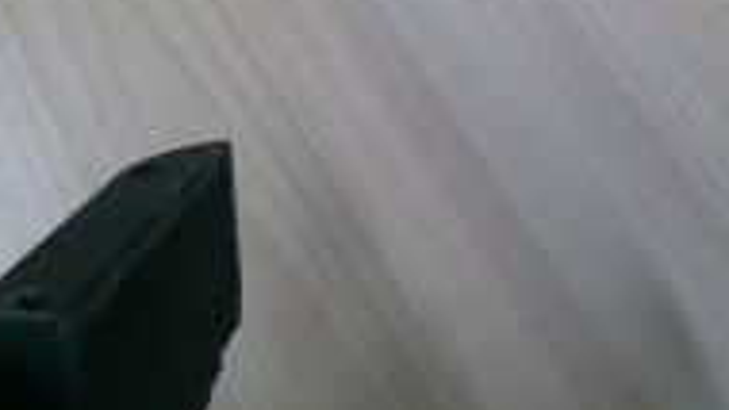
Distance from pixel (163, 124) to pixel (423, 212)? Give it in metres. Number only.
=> 0.045
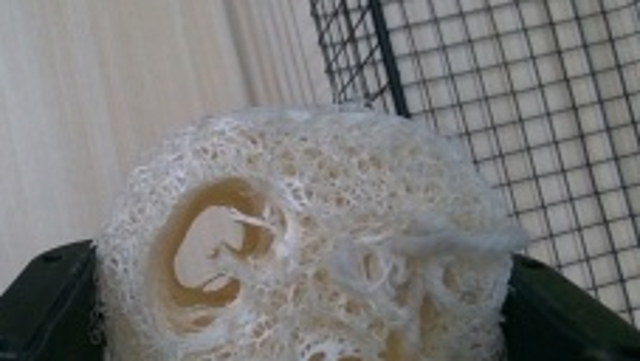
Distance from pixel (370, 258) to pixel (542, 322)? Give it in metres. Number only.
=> 0.023
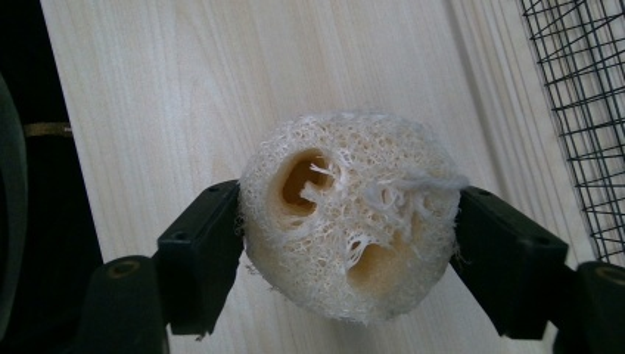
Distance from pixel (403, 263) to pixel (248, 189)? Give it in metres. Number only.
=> 0.046
